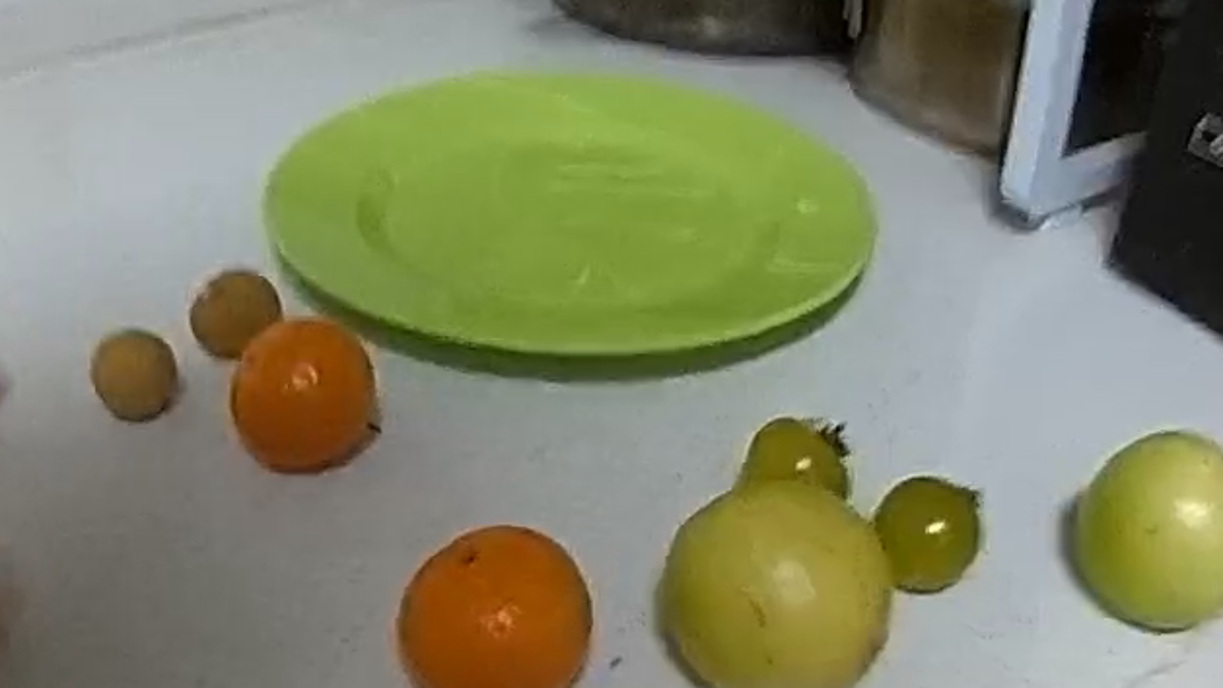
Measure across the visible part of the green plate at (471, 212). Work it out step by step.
True size ≈ 21.6 cm
Opposite edges: (266, 211), (873, 224)
Apparent size = √((873 - 266)² + (224 - 211)²) = 607 px
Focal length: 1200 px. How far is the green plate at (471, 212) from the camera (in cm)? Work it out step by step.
Depth = focal length × true size / apparent size = 1200 × 21.6 / 607 = 42.7 cm
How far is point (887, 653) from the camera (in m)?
0.27
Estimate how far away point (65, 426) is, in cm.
35.0
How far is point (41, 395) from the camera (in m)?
0.36
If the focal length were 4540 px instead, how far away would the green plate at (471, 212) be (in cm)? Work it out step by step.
Depth = focal length × true size / apparent size = 4540 × 21.6 / 607 = 161.6 cm
